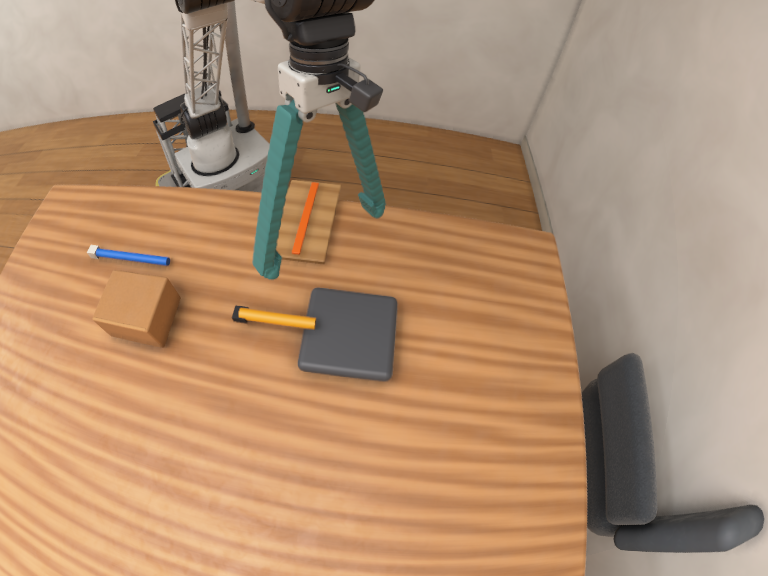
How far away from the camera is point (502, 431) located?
70.2 cm

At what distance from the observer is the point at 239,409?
0.672 m

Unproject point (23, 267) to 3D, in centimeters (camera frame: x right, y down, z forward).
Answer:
(-108.5, -6.2, 75.3)

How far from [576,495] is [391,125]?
235.4 centimetres

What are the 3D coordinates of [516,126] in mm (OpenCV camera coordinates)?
(920, -1121, 2322)

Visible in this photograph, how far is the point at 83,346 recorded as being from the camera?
0.679 metres

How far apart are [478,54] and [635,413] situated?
2059 millimetres

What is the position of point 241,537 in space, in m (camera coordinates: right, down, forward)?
(-0.261, 0.456, 0.545)

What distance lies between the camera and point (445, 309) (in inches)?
32.92

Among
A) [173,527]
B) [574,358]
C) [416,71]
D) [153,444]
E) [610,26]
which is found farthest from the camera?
[416,71]

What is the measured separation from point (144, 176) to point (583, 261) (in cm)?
253.0

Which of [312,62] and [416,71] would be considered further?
[416,71]

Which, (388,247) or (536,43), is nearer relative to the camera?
(388,247)

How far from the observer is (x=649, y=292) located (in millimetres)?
1086

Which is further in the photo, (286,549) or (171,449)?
(171,449)

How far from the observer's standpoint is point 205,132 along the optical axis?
1.165 meters

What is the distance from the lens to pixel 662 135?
1.011 m

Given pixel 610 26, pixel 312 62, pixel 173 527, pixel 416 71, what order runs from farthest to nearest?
pixel 416 71 > pixel 610 26 > pixel 173 527 > pixel 312 62

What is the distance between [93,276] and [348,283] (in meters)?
0.684

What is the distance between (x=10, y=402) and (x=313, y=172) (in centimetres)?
184.8

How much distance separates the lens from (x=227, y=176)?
1305 mm

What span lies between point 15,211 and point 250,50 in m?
2.059

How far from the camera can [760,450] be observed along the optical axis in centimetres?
51.1
